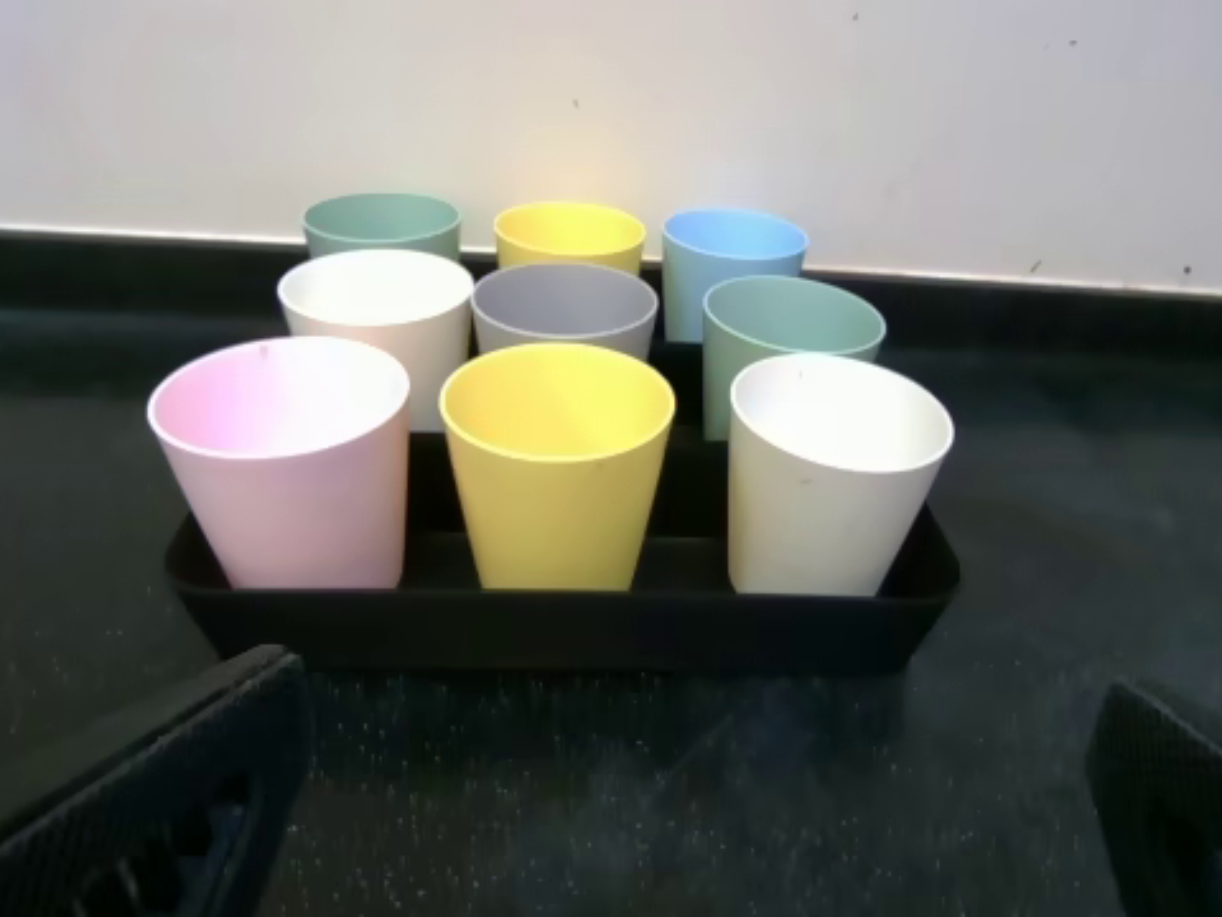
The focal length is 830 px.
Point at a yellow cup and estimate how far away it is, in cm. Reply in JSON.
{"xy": [558, 408], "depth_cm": 29.5}
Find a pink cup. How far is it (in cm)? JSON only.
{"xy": [281, 416], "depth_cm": 28.8}
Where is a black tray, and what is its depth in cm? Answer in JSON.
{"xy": [678, 625], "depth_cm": 27.2}
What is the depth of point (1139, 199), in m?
0.484
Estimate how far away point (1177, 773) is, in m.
0.081
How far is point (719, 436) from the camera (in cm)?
35.6
